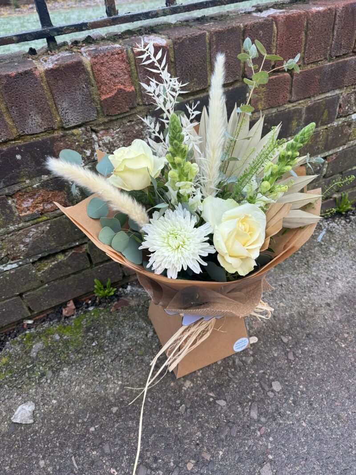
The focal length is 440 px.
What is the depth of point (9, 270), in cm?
70.7
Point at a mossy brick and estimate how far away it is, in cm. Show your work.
Pixel: (71, 286)
Opposite edges: (28, 304), (120, 267)
Size in the image = √((120 - 28)² + (304 - 267)²) = 99 px
Actual size ≈ 17.7 cm
Depth = focal length · actual size / size in the image = 440 · 17.7 / 99 = 78.7 cm
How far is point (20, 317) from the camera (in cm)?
76.7
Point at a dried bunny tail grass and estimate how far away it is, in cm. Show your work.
Pixel: (215, 129)
Opposite edges: (208, 195), (220, 52)
Size in the image = √((220 - 208)² + (195 - 52)²) = 144 px
Actual size ≈ 15.2 cm
Depth = focal length · actual size / size in the image = 440 · 15.2 / 144 = 46.4 cm
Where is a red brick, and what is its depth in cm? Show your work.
Pixel: (70, 88)
Opposite edges: (57, 54), (82, 122)
Size in the image = √((82 - 57)² + (122 - 54)²) = 72 px
Actual size ≈ 9.9 cm
Depth = focal length · actual size / size in the image = 440 · 9.9 / 72 = 60.5 cm
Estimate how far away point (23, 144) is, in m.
0.610
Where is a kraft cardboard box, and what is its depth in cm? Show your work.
Pixel: (208, 348)
Opposite edges: (156, 331), (247, 347)
Size in the image = √((247 - 156)² + (347 - 331)²) = 92 px
Actual size ≈ 14.0 cm
Depth = focal length · actual size / size in the image = 440 · 14.0 / 92 = 67.0 cm
